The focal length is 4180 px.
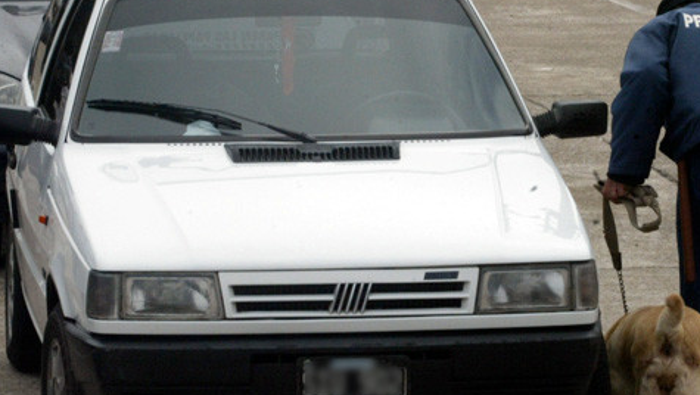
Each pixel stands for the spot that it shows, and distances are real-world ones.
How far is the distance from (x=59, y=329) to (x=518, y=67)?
14.7m

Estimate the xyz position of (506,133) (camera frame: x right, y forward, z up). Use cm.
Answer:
(47, 1248, 19)

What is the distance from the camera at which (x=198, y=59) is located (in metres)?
12.7

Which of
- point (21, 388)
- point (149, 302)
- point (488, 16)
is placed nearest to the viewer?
point (149, 302)

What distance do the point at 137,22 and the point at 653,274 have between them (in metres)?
4.67

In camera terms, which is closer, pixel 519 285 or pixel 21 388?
pixel 519 285

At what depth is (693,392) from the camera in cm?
1180

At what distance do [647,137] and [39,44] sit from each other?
115 inches

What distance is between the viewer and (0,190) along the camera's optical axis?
52.3 ft

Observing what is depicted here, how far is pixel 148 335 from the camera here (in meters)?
10.7

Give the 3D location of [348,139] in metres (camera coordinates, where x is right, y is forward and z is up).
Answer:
(0.00, 12.23, 0.17)

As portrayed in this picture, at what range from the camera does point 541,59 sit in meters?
26.3

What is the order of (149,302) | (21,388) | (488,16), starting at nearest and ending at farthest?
1. (149,302)
2. (21,388)
3. (488,16)

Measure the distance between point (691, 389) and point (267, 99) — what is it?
5.34 ft

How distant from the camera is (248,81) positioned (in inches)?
496

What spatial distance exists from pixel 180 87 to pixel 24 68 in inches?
133

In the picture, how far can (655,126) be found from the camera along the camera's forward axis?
1253 cm

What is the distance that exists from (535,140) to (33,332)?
2402 mm

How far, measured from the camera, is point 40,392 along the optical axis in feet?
42.9

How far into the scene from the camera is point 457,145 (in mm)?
12284

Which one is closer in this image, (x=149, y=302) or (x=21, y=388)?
(x=149, y=302)

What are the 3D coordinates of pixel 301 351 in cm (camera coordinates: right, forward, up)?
(-12, 1066, -39)
